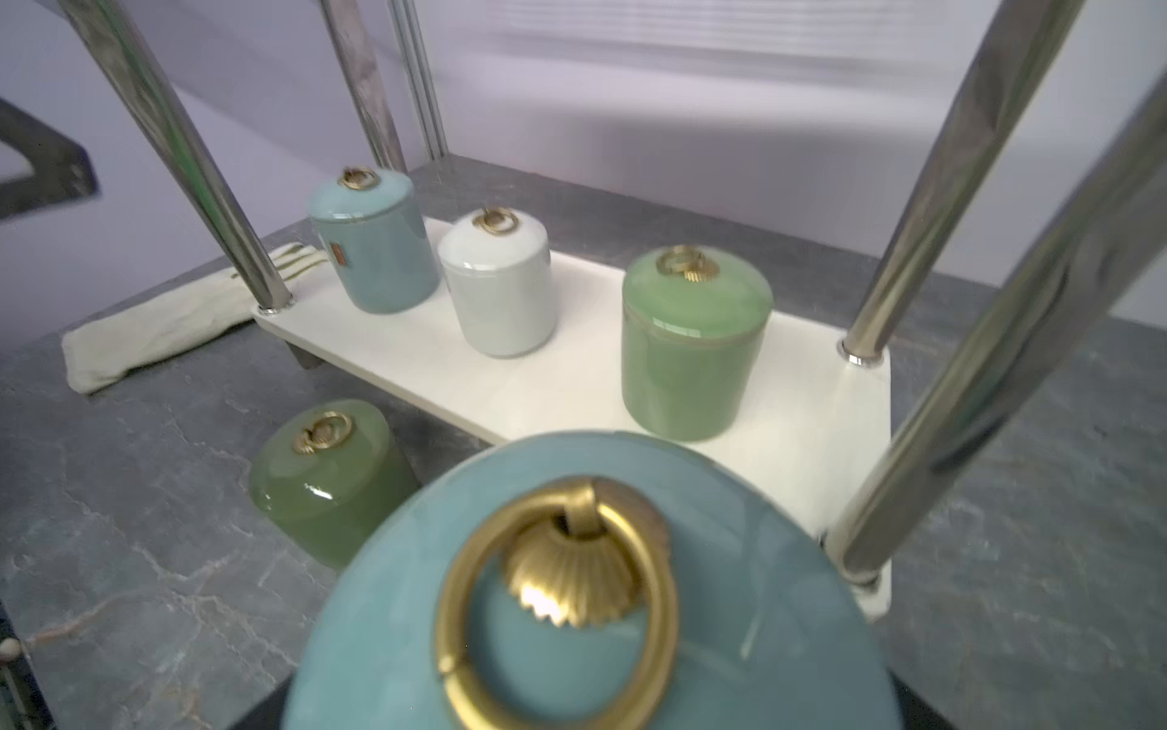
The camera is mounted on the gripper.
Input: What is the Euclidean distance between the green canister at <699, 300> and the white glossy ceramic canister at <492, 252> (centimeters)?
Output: About 13.5 centimeters.
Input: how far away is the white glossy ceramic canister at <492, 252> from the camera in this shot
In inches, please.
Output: About 10.3 inches.
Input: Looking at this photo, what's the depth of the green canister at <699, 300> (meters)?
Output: About 0.206 meters.
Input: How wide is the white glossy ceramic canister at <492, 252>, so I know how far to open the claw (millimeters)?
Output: About 71 millimeters.
